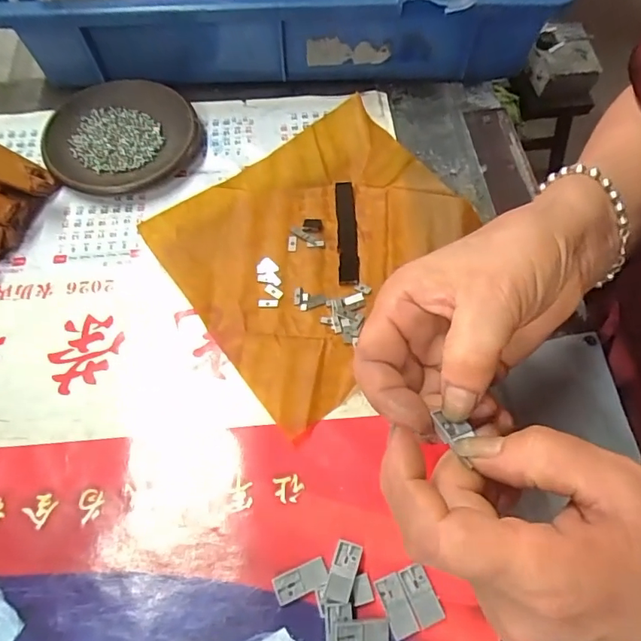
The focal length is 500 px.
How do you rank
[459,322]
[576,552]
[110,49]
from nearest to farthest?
1. [576,552]
2. [459,322]
3. [110,49]

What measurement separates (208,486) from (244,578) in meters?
0.05

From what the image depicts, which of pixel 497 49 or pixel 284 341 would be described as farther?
pixel 497 49

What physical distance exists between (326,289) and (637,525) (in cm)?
22.1

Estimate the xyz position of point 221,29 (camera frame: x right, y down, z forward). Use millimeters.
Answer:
(-74, -217, 373)

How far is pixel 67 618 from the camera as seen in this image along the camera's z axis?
0.826ft

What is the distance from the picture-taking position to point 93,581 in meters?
0.26

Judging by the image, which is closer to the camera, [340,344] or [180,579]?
[180,579]

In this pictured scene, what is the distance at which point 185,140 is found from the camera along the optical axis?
15.33 inches

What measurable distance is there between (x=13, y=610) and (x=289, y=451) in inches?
6.28

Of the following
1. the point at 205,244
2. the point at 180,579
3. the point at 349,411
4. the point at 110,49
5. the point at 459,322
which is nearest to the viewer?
the point at 459,322

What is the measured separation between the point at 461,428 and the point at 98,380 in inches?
8.75

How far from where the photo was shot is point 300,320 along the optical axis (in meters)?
0.32

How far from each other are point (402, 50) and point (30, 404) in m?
0.37

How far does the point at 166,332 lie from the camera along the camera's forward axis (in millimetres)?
325

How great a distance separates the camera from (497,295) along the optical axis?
194 millimetres

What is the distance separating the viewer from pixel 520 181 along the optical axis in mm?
373

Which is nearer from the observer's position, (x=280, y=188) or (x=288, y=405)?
(x=288, y=405)

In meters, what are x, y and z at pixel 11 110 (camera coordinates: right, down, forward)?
(-0.258, -0.176, 0.416)

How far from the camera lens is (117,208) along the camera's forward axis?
0.37 metres

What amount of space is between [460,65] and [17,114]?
0.37m

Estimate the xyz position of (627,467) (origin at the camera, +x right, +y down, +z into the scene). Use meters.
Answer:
(0.104, 0.050, 0.169)

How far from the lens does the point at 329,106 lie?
418 mm
